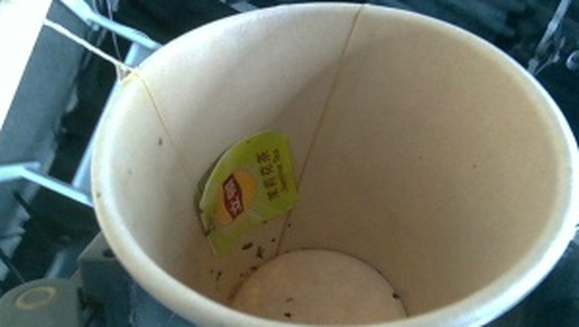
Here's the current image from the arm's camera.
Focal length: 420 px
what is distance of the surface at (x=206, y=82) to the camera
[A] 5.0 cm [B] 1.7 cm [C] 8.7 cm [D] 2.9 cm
C
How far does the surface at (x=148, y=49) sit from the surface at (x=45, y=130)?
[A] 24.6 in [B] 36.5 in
A
